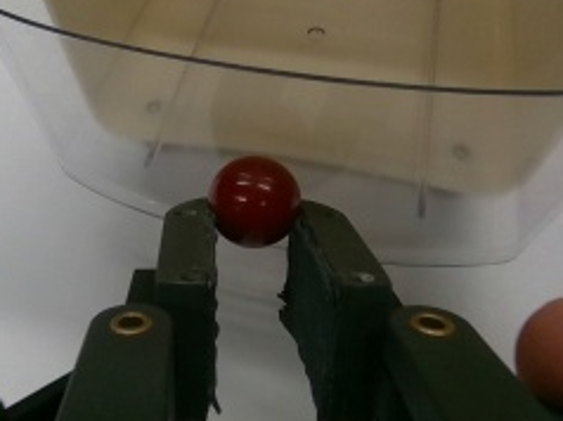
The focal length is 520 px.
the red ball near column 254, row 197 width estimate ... 0.018 metres
